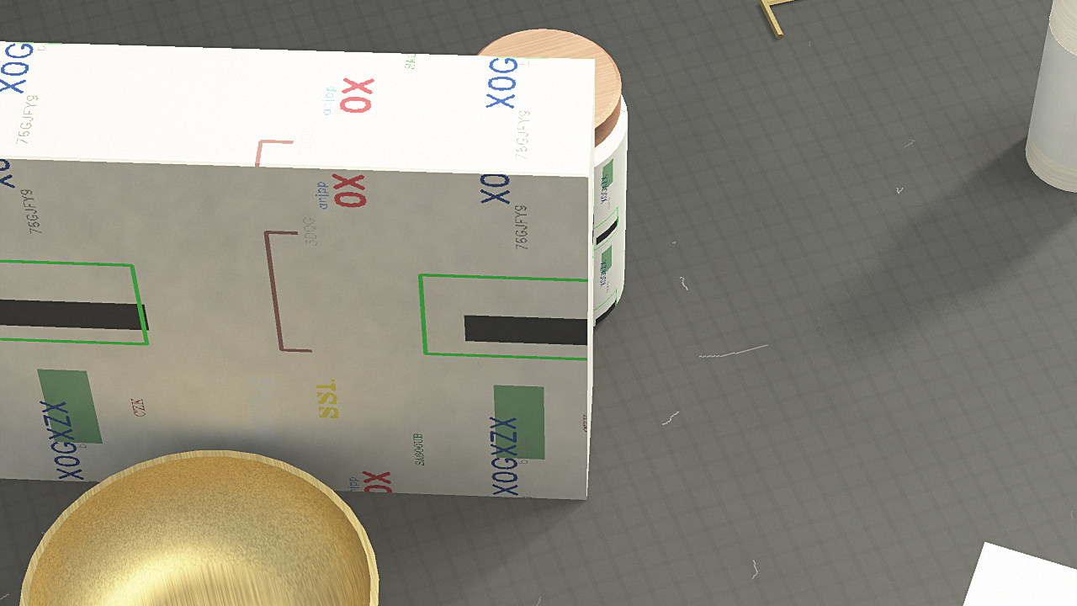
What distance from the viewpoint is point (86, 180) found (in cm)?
95.0

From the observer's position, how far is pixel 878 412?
1.108 meters

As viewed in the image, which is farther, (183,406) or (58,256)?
(183,406)

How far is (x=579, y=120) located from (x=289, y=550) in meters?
0.220

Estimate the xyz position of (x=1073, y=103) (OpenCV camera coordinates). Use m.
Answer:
(0.224, -0.084, 1.144)

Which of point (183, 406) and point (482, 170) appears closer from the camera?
point (482, 170)

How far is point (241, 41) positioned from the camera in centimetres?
124.8

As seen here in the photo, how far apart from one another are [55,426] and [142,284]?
0.324ft

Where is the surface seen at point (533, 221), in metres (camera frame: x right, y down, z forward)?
(-0.002, -0.028, 0.954)

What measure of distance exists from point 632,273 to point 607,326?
31 millimetres

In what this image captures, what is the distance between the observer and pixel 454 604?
1051 millimetres

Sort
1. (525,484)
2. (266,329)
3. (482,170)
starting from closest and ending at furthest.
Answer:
(482,170) → (266,329) → (525,484)

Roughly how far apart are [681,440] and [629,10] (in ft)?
0.812

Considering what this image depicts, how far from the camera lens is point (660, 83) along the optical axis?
48.34 inches

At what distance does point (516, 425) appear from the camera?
3.431 ft

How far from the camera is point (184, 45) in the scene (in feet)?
4.090

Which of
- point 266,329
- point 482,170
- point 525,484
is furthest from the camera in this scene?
point 525,484

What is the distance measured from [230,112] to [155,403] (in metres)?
0.145

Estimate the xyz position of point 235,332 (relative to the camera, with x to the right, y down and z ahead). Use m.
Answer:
(-0.112, 0.011, 1.011)

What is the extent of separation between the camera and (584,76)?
0.964 m

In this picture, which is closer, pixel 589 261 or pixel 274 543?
pixel 589 261

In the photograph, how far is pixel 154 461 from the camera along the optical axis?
1049 mm

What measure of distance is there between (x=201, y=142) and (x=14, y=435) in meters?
0.185
